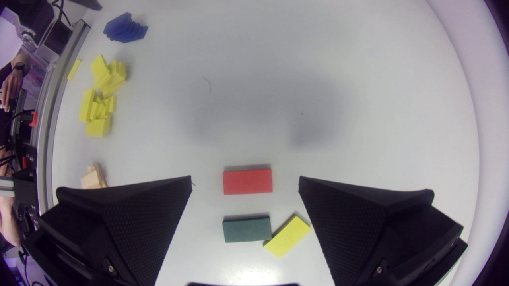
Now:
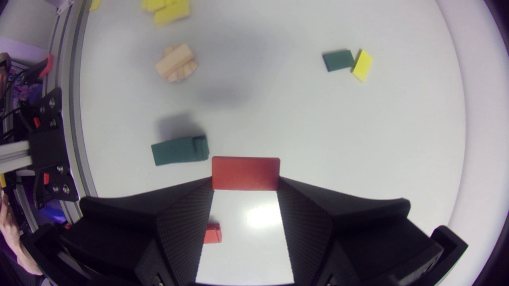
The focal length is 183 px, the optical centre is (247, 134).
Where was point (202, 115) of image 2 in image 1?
hidden
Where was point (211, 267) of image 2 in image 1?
out of view
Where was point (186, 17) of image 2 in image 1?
[108, 132]
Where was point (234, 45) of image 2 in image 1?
[133, 181]
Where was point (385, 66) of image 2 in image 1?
hidden
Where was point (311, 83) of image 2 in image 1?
[200, 246]
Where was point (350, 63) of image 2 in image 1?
[262, 236]
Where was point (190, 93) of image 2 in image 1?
hidden
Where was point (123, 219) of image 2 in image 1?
on the gripper
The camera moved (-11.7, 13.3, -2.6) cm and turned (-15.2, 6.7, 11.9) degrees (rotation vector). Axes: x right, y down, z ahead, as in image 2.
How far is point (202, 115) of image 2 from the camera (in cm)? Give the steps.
Same point in image 1: hidden, so can't triangulate
Estimated depth ≈ 19.0 cm
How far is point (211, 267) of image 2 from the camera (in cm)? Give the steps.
Same point in image 1: out of view, so can't triangulate
Estimated depth ≈ 21.0 cm
